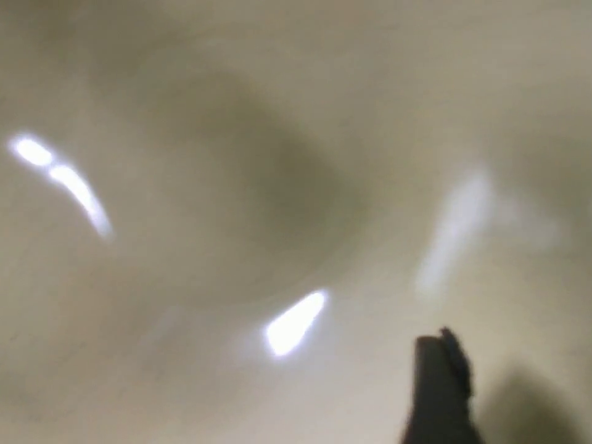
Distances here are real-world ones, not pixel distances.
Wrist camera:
measured distance the spot at (449, 386) to the spot at (436, 417): 0.7 centimetres
camera range to the spot at (449, 386): 9.0 centimetres
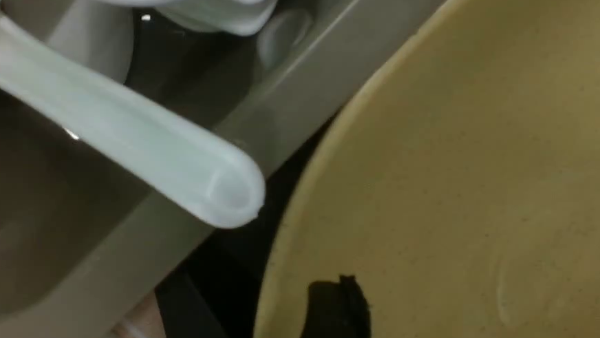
measured distance the spot at (49, 319) to the spot at (471, 301): 13.7 centimetres
camera range to the spot at (379, 131): 14.6 centimetres
